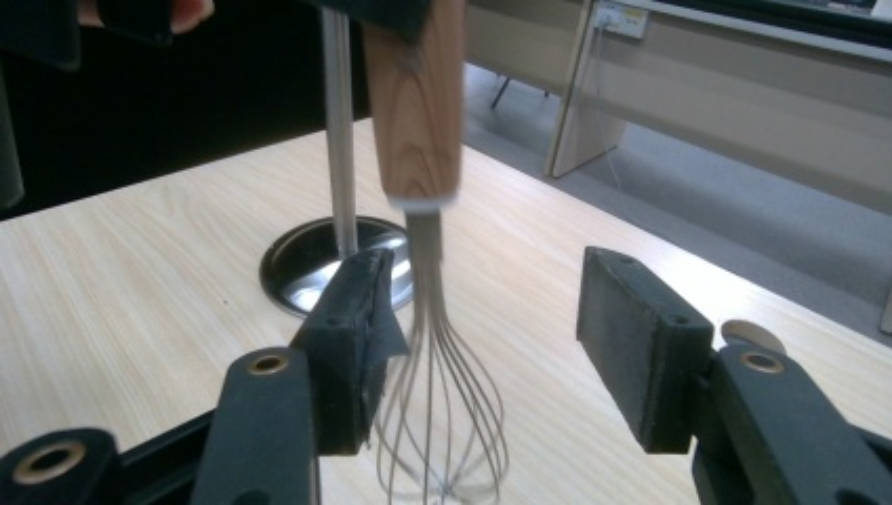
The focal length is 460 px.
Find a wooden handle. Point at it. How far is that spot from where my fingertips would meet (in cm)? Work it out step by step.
Where the fingertips would meet: at (481, 278), depth ~ 11.2 cm
Wooden handle: at (417, 70), depth ~ 10.1 cm
Forward = object depth - fingertip depth = 10.1 - 11.2 = -1.1 cm
Right of the fingertips ~ -1.5 cm
Down from the fingertips ~ -4.7 cm
Distance = sqrt(forward**2 + right**2 + down**2) = sqrt((-1.1)**2 + (-1.5)**2 + (-4.7)**2) = 5.1 cm
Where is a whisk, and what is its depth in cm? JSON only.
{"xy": [440, 415], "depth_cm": 29.7}
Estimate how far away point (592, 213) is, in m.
0.52
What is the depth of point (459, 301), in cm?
38.5
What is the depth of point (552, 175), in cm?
197.4
